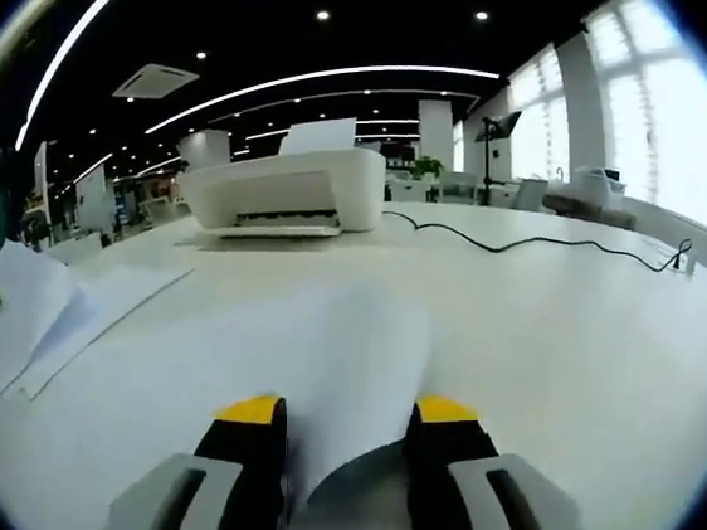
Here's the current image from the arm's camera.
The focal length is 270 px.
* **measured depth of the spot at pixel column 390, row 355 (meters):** 0.150
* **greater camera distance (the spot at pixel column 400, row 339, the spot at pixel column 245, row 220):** spot at pixel column 245, row 220
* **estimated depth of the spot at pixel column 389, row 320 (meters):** 0.194
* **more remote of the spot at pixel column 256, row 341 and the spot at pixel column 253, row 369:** spot at pixel column 256, row 341
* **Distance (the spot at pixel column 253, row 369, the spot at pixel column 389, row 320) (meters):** 0.103
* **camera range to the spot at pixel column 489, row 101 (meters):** 3.900
